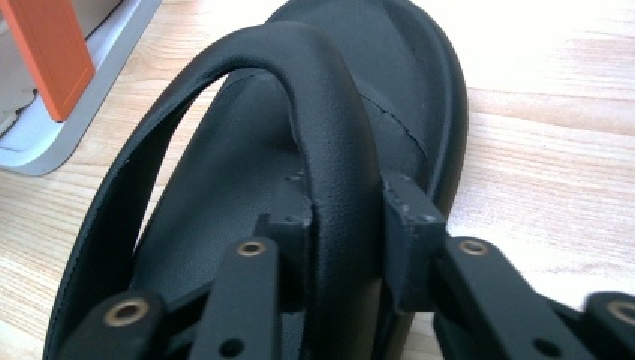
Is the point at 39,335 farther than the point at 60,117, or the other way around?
the point at 60,117

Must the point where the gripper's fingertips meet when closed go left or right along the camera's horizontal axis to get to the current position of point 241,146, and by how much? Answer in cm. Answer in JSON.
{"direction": "left", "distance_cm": 4.5}

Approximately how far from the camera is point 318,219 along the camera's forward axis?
78 millimetres

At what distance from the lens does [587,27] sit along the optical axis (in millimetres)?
152

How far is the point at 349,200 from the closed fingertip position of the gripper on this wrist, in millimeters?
33

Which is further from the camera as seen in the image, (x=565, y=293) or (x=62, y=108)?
(x=62, y=108)

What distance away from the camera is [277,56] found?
0.096m

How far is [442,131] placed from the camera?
0.112 meters

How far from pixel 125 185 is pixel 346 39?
12.1 centimetres

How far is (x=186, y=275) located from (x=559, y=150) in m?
0.161

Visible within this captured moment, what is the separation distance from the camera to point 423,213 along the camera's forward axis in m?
0.074

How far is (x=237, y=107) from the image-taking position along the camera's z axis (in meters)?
0.166

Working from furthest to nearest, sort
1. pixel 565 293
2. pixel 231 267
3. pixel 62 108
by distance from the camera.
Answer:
pixel 62 108, pixel 565 293, pixel 231 267

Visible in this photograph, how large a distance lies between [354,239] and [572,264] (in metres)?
0.093

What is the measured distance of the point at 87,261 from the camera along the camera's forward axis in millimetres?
120

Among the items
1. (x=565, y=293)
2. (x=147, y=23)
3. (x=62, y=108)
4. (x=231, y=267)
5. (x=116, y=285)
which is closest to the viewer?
(x=231, y=267)

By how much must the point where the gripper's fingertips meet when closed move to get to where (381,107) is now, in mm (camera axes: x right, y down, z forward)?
(18, -37, 24)

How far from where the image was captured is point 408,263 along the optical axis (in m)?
0.072

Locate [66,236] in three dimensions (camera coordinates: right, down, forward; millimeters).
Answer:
(-130, 29, 168)

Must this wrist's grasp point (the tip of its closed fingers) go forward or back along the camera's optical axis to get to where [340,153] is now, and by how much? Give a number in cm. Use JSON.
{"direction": "back", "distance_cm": 3.1}

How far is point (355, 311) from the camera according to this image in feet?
0.257

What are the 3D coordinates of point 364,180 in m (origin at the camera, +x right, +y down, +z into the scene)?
(0.012, 0.000, 0.082)

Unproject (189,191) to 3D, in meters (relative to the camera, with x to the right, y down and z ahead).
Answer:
(-0.061, 0.006, 0.155)

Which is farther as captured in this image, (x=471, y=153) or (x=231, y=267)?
(x=471, y=153)

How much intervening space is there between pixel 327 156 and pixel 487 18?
0.142m

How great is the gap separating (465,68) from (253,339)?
0.512ft

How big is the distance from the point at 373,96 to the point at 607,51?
0.107 metres
